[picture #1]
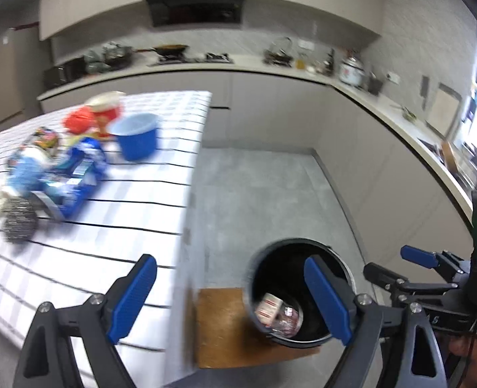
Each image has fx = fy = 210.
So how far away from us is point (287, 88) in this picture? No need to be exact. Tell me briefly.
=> 5 feet, roughly.
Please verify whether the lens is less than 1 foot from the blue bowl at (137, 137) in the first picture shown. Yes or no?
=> Yes
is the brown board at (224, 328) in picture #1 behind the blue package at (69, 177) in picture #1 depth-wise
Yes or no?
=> Yes
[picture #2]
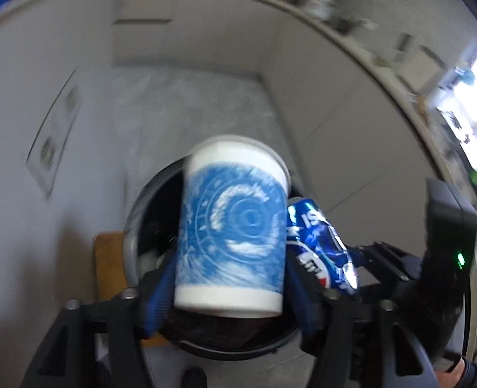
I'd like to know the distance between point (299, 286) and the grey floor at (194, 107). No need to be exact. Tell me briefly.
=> Estimated: 4 feet.
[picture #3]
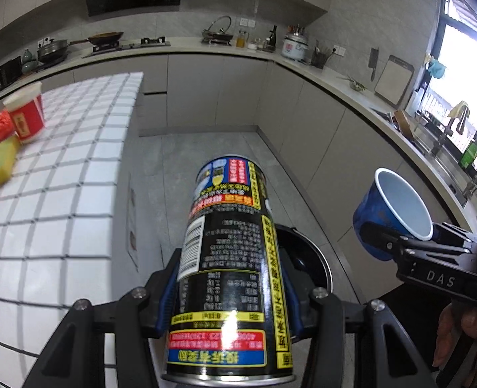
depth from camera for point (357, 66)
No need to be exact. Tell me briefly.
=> Around 4 feet.
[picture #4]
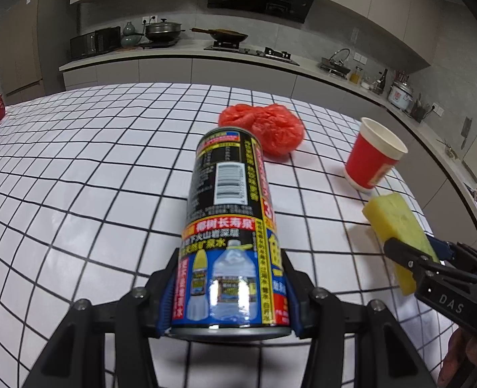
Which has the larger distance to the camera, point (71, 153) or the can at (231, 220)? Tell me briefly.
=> Farther: point (71, 153)
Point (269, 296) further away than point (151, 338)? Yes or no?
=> No
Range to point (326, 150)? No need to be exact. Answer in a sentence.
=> Point (326, 150) sits about 1 foot away.
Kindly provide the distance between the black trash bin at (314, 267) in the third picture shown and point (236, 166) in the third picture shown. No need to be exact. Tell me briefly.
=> Straight line: 1 foot.
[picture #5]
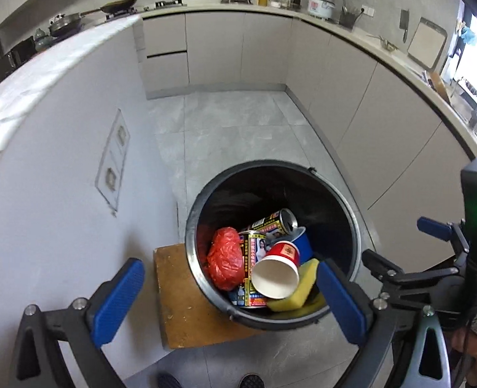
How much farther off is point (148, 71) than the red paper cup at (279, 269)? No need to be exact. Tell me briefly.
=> About 3 feet.
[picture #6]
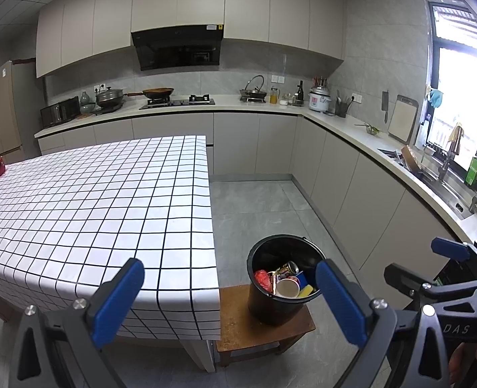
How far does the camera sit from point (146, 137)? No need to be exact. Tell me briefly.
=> About 6 feet.
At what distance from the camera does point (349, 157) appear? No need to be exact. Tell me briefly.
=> Looks like 4 feet.
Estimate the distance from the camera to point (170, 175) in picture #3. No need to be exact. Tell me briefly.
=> Approximately 5 feet.
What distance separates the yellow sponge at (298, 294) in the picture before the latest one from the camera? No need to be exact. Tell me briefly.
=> Looks like 1 foot.
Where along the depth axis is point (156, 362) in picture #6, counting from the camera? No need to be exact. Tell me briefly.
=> Roughly 2 feet.
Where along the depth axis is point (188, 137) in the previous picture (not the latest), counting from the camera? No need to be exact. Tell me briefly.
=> Depth: 4 feet.
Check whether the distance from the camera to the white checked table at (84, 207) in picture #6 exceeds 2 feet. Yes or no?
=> No
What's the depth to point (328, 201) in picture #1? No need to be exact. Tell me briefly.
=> 5 feet, roughly.
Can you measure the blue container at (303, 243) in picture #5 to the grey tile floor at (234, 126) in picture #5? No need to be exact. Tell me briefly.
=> Around 4 feet.
